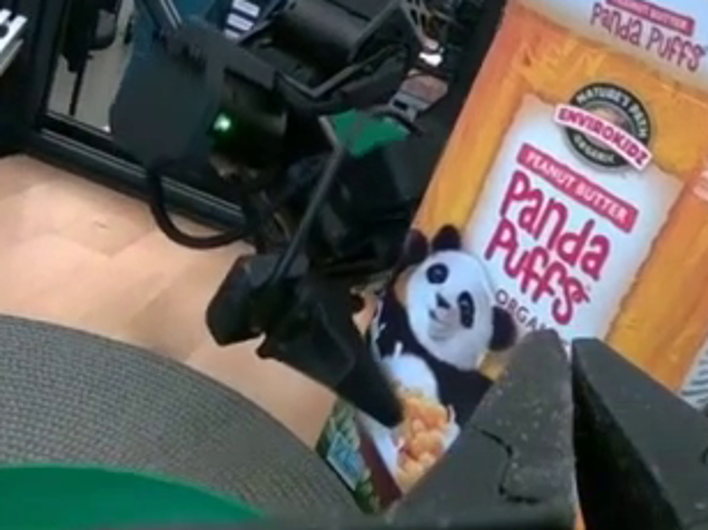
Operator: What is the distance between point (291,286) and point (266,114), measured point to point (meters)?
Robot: 0.094 meters
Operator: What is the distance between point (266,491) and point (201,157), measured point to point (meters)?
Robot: 0.166 meters
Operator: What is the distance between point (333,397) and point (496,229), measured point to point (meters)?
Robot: 0.223 meters
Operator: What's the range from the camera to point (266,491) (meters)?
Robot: 0.384 meters
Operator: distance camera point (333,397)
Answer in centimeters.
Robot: 49.0 centimeters
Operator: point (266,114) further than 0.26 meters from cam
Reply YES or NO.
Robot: YES
